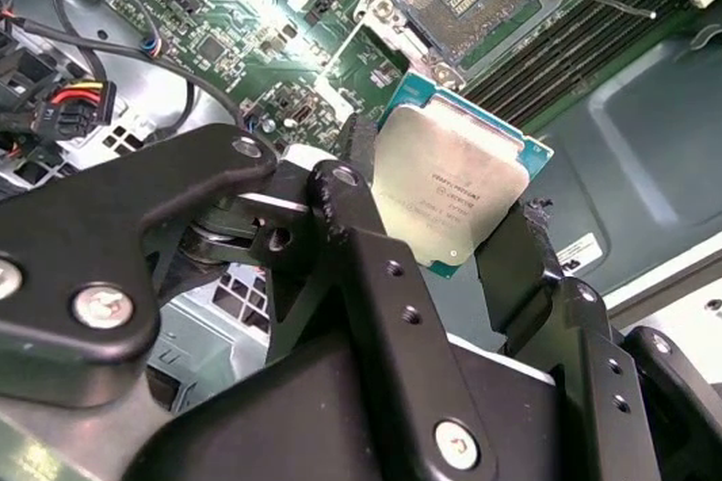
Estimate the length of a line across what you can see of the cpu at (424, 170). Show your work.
Actual span: about 4.2 cm
Edge pixels: (376, 142), (504, 217)
Apparent span = sqrt((504 - 376)^2 + (217 - 142)^2) = 148 px
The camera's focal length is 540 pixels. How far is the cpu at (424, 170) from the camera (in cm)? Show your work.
Distance from the camera = focal length * actual span / apparent span = 540 * 4.2 / 148 = 15.3 cm
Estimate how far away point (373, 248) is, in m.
0.089
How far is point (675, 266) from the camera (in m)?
0.187
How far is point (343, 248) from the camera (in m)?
0.091
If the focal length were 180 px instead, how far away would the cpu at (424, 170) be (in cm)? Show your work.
Distance from the camera = focal length * actual span / apparent span = 180 * 4.2 / 148 = 5.1 cm
